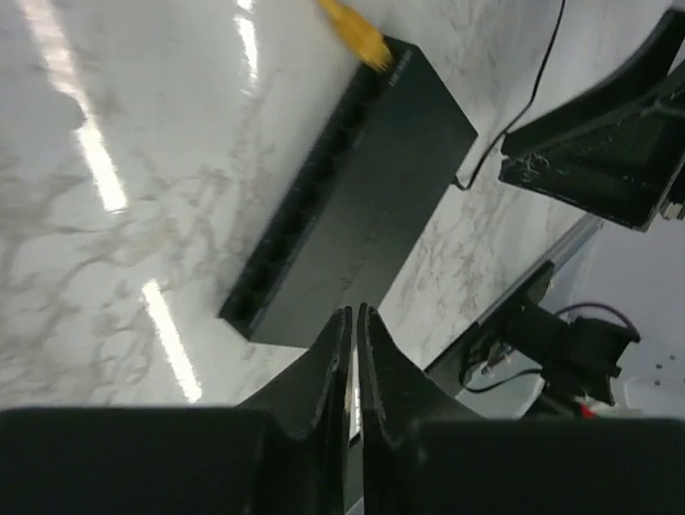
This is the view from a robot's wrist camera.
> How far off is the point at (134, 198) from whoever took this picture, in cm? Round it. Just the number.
19
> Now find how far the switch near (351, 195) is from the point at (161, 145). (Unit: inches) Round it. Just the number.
4
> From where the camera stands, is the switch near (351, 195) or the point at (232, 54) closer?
point at (232, 54)
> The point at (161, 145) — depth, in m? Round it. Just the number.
0.19
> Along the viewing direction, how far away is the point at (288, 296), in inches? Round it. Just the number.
10
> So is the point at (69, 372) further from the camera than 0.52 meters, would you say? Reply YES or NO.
NO
